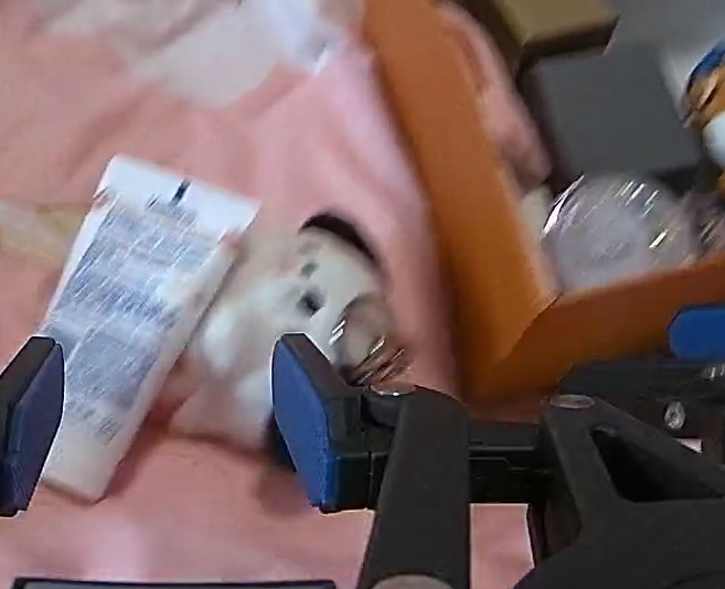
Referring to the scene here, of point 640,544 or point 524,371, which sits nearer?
point 640,544

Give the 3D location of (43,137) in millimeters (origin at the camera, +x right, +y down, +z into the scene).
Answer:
(-142, -69, 344)

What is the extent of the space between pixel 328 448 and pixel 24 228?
25.4cm

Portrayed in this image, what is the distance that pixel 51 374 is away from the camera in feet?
0.43

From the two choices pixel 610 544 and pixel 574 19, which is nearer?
pixel 610 544

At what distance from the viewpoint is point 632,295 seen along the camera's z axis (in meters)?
0.28

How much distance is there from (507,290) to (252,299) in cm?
9.0

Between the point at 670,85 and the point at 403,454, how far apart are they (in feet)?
1.13

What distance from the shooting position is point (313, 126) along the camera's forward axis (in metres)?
0.40

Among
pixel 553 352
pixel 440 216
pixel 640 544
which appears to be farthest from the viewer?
pixel 440 216

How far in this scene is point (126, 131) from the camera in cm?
36.6

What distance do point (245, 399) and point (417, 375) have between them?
95 millimetres

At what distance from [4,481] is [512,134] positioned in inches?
11.29

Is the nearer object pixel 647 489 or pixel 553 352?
pixel 647 489

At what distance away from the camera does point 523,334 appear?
28.2 centimetres

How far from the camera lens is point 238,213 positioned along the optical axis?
0.28m

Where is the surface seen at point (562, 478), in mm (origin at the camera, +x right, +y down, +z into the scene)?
(23, 21, 89)

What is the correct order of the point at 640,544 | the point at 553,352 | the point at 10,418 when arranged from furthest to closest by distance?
the point at 553,352, the point at 10,418, the point at 640,544

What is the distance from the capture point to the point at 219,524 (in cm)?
27.0

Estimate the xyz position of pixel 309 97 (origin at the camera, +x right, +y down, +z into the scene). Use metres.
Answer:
(-0.026, -0.101, 0.415)

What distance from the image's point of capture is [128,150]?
0.36m

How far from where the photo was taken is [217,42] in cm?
42.3

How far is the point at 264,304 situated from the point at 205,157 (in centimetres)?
13.2
